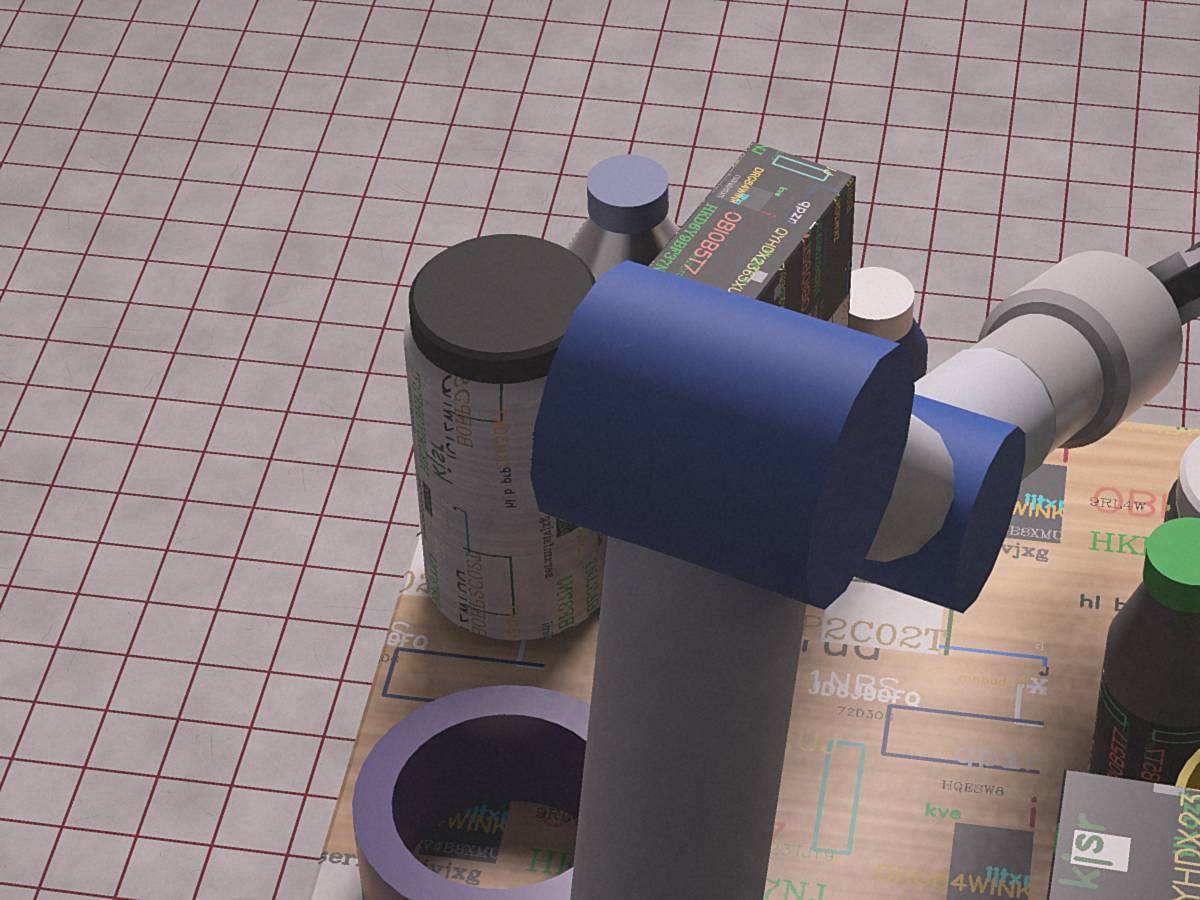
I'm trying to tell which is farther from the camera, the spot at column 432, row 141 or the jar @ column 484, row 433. The spot at column 432, row 141.
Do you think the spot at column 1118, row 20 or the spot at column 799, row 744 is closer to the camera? The spot at column 799, row 744.
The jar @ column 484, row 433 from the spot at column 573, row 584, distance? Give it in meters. Approximately 0.090 m.
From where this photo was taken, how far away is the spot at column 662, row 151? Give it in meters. Approximately 2.324 m.
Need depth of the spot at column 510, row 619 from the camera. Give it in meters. Approximately 1.133 m.
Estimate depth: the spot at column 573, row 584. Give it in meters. Approximately 1.130 m.
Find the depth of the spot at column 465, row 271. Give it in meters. Approximately 1.076 m.
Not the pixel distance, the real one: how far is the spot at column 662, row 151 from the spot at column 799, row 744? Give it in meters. Approximately 1.261 m.
